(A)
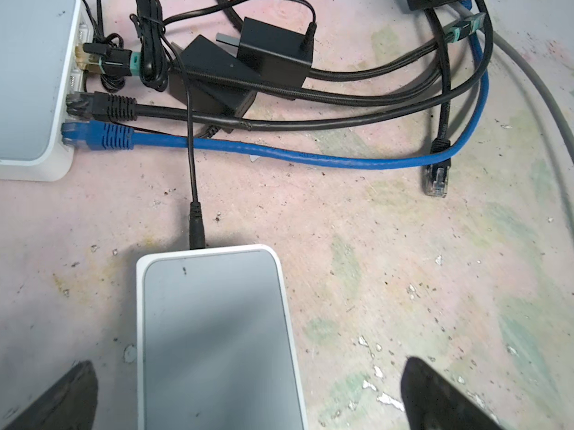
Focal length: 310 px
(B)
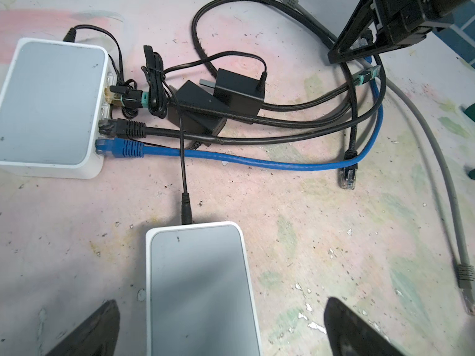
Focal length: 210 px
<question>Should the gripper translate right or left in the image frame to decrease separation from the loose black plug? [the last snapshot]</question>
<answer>right</answer>
